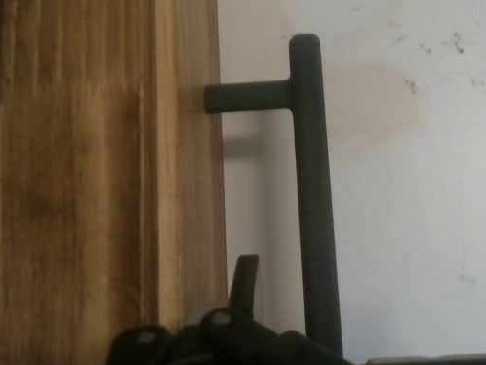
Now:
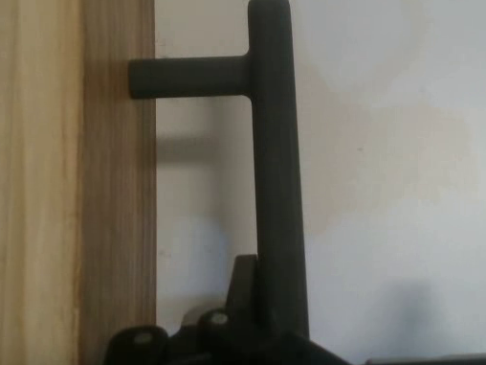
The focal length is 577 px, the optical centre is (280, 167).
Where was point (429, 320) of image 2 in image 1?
out of view
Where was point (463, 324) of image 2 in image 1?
out of view
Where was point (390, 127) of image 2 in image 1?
out of view
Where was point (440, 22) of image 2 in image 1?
out of view
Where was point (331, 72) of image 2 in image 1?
out of view
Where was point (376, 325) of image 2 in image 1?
out of view
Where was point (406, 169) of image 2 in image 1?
out of view
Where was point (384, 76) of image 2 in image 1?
out of view
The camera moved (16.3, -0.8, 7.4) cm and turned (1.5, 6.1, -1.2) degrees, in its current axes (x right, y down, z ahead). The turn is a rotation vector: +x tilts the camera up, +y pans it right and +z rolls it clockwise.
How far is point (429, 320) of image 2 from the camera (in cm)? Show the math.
Same point in image 1: out of view, so can't triangulate
Depth ≈ 25.1 cm
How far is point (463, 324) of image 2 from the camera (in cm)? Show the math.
Same point in image 1: out of view, so can't triangulate
Depth ≈ 25.2 cm
